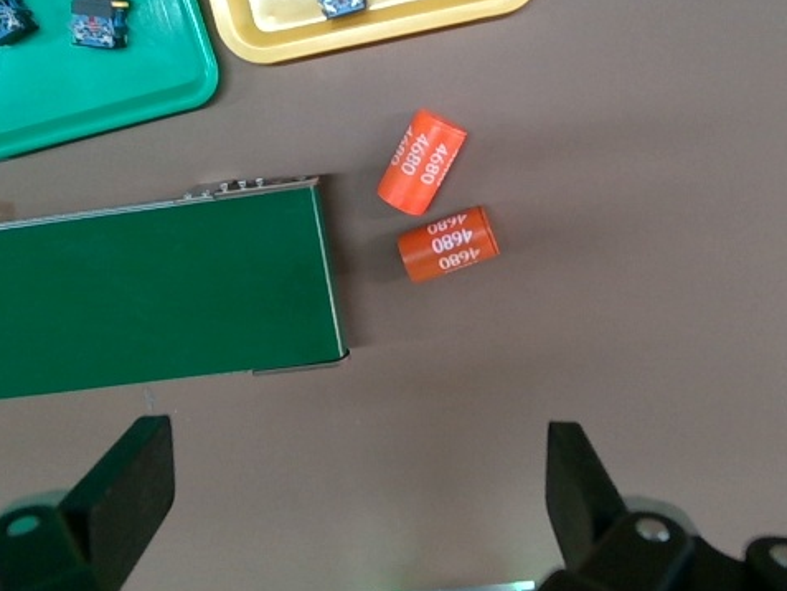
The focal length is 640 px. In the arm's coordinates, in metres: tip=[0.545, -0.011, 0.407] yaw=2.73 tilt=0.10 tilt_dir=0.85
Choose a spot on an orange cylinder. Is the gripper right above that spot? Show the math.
Orange cylinder: pixel (457, 241)
Where the gripper would land: (405, 178)
Offset right in the image ≈ 0.044 m
Offset up in the image ≈ -0.056 m
Image right, in the arm's axes = (cos(yaw), sin(yaw)) = (cos(2.73), sin(2.73)) = (-0.916, 0.400)
Image up, in the arm's axes = (-sin(yaw), cos(yaw)) = (-0.400, -0.916)
Move = offset right × image right + offset up × image up = 0.044 × (-0.916, 0.400) + (-0.056) × (-0.400, -0.916) = (-0.018, 0.069) m
Goal = tip + move = (0.545, -0.011) + (-0.018, 0.069) = (0.527, 0.058) m
Distance to move = √((-0.018)² + 0.069²) = 0.071 m
Lined up (within 0.02 m)? 0.071 ≥ 0.02, so no
